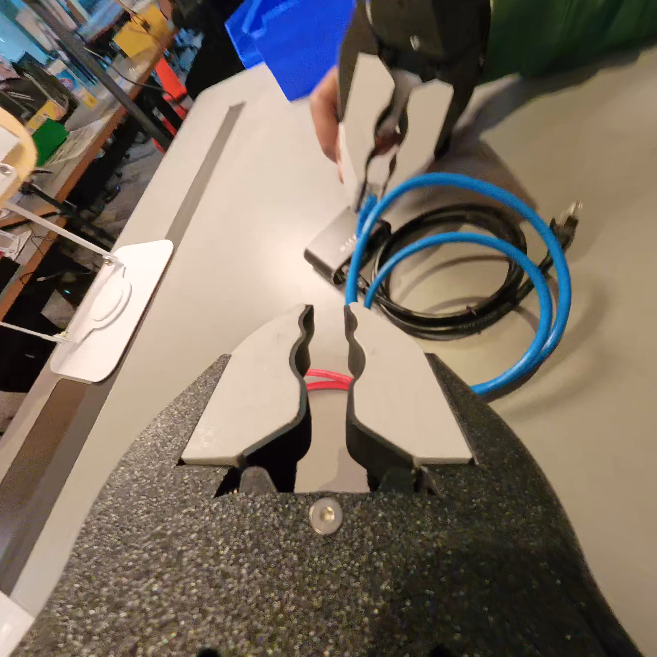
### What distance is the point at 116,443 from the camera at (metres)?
~0.300 metres

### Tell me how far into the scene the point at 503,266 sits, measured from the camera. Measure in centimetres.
~21.7 centimetres

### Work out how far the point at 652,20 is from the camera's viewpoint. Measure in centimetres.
~22.4 centimetres

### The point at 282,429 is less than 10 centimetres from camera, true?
yep

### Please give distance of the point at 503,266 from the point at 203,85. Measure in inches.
~99.9 inches

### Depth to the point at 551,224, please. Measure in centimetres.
~20.6 centimetres

